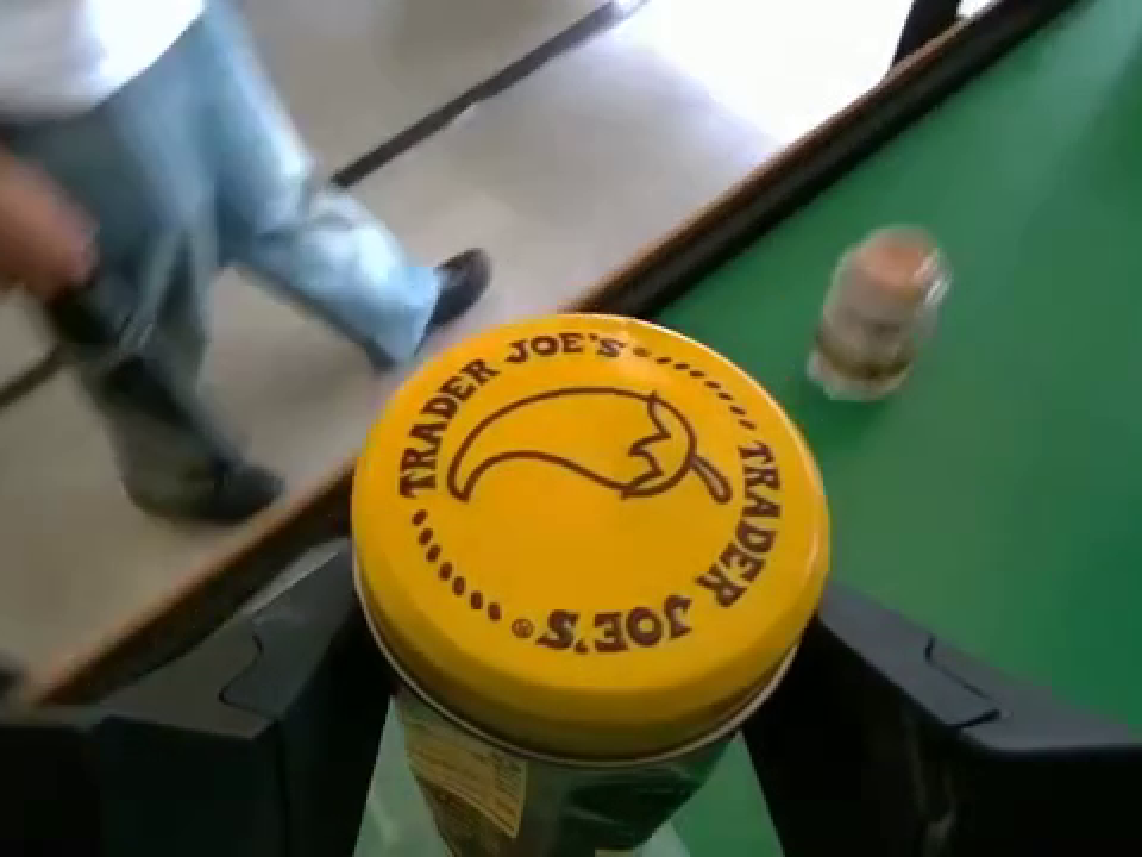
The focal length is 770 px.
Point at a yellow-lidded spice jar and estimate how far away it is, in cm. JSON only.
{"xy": [588, 515], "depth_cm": 7.5}
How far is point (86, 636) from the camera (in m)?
1.21
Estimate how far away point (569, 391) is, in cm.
8.4
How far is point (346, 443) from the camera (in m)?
1.33
